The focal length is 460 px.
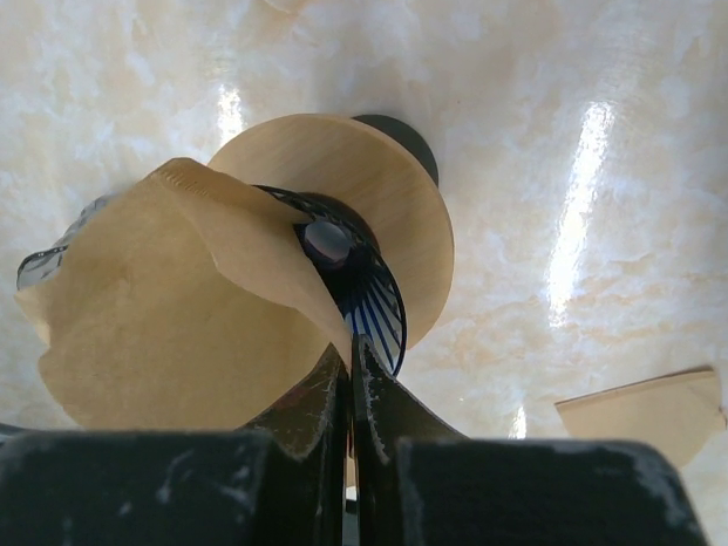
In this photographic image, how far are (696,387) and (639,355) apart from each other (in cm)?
5.0

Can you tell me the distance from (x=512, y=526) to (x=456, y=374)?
36.9 cm

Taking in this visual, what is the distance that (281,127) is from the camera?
0.584 feet

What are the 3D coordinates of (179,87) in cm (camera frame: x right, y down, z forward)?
(-13.2, -13.3, 32.9)

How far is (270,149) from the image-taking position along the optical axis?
0.597ft

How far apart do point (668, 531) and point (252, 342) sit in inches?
5.07

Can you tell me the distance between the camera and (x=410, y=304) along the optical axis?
20.0cm

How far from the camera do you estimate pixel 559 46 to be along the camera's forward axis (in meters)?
0.270

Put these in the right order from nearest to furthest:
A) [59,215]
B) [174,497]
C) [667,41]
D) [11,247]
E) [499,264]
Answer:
[174,497] < [667,41] < [499,264] < [59,215] < [11,247]

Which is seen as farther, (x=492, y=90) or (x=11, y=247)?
(x=11, y=247)

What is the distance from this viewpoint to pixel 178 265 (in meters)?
0.138

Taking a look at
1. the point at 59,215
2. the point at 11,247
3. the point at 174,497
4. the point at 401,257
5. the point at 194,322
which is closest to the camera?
the point at 174,497

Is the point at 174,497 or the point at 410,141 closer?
the point at 174,497

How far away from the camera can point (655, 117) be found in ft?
0.901

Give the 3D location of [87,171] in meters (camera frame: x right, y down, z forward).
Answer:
(-0.228, -0.084, 0.376)

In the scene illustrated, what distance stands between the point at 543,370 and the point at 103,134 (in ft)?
1.297

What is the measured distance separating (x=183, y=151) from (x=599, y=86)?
290mm

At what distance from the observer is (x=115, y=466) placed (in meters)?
0.032

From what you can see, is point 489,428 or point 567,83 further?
point 489,428

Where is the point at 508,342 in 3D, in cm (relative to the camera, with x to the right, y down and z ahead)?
(11.4, 5.5, 36.2)

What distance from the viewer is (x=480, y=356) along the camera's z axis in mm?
374

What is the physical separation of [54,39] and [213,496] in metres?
0.415

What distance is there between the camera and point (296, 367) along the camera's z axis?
147mm
